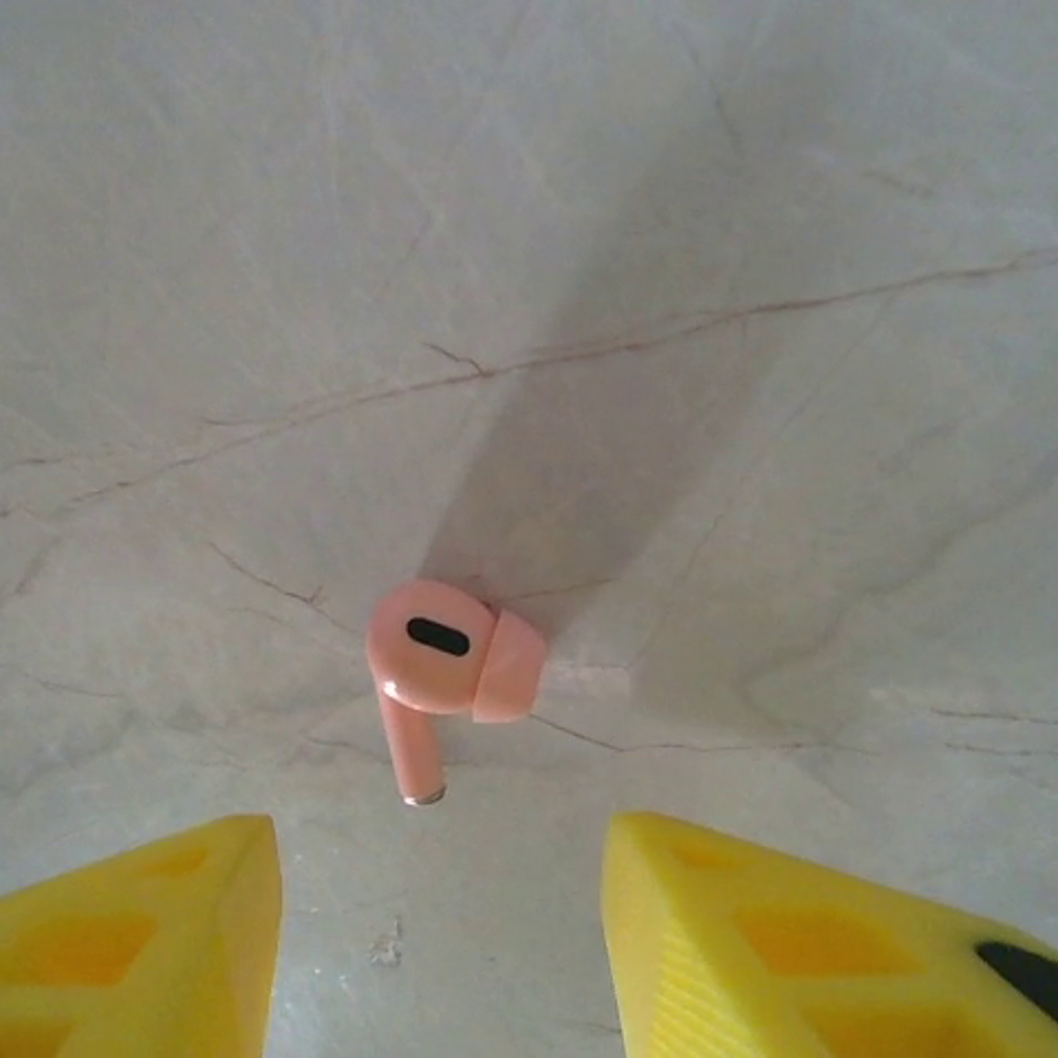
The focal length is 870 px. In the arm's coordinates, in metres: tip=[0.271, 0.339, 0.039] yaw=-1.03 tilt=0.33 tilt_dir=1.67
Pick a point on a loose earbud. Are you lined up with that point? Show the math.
Loose earbud: at (439, 664)
Going straight down, the gripper lands at: (492, 736)
Offset right in the image ≈ -0.005 m
Offset up in the image ≈ 0.013 m
Image right, in the arm's axes = (cos(yaw), sin(yaw)) = (cos(-1.03), sin(-1.03)) = (0.515, -0.857)
Image up, in the arm's axes = (-sin(yaw), cos(yaw)) = (0.857, 0.515)
Move = offset right × image right + offset up × image up = -0.005 × (0.515, -0.857) + 0.013 × (0.857, 0.515) = (0.009, 0.011) m
New position = tip + move = (0.271, 0.339) + (0.009, 0.011) = (0.280, 0.350) m
Length of the move = √(0.009² + 0.011²) = 0.014 m
Lined up (within 0.02 m)? 0.014 < 0.02, so yes
